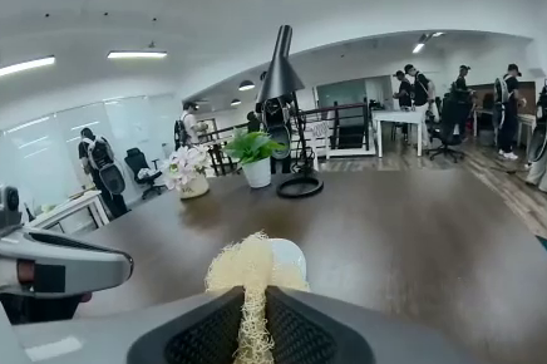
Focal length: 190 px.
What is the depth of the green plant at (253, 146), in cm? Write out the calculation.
Real span ≈ 12.2 cm
Opposite edges: (239, 161), (266, 134)
Apparent span = √((266 - 239)² + (161 - 134)²) = 38 px
Distance from the camera = focal length × real span / apparent span = 190 × 12.2 / 38 = 61.0 cm
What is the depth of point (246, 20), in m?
2.850
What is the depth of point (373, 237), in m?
0.291
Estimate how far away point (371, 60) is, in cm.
308.0
